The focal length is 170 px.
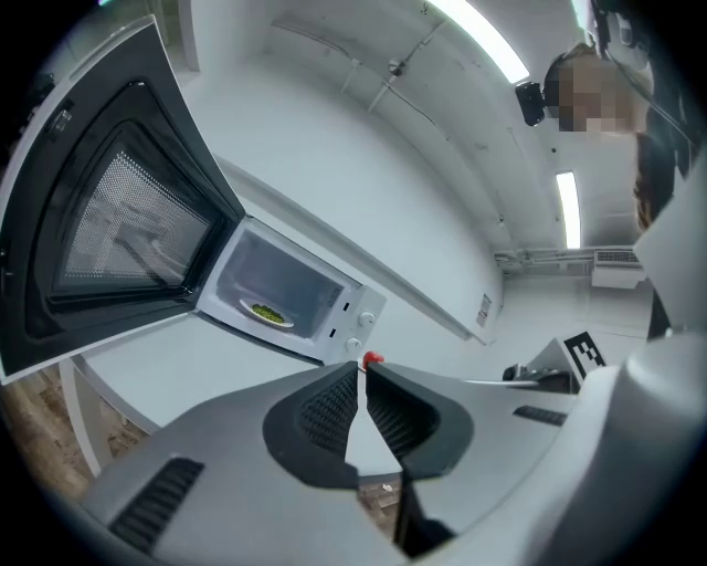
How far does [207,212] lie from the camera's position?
192 mm

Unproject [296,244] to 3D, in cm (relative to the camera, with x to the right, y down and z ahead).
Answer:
(-13.8, -8.7, 37.1)

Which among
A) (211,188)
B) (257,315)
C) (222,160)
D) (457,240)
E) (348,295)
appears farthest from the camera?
(457,240)

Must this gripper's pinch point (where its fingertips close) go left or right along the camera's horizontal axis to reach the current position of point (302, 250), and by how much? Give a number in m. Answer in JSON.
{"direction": "left", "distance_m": 0.135}

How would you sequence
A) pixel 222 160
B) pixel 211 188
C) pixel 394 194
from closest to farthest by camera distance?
pixel 211 188 < pixel 222 160 < pixel 394 194

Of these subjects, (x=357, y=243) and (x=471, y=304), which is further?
(x=471, y=304)

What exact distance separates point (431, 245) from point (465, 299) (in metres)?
1.066

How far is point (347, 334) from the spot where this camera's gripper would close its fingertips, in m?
0.323

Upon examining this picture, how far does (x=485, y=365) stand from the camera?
255.8 cm

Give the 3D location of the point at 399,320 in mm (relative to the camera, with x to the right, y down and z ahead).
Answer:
(502, 438, 1864)

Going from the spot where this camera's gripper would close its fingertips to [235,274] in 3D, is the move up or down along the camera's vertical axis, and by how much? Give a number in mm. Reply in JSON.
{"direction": "up", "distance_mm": 80}

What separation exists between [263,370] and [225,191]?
1.025ft

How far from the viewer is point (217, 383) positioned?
0.167m

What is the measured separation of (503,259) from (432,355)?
2333 millimetres

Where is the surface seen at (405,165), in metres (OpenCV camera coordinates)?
(0.598, -1.400, 1.711)

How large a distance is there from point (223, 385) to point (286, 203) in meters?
1.475

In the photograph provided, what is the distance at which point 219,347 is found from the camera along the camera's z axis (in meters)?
0.243

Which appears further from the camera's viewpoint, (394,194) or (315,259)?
(394,194)

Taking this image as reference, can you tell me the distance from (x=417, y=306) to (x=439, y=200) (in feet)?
4.651

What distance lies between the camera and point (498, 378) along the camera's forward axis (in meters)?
2.226

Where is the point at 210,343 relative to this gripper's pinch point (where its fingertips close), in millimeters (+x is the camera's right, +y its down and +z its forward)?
(-271, 57, 125)

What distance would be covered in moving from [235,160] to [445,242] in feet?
7.962

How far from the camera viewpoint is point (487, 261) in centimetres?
250.1

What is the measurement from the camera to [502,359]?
92.26 inches

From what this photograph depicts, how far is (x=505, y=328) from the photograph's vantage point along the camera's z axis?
2555mm

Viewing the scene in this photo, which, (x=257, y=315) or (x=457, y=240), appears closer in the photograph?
(x=257, y=315)

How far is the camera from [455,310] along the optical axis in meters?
2.136
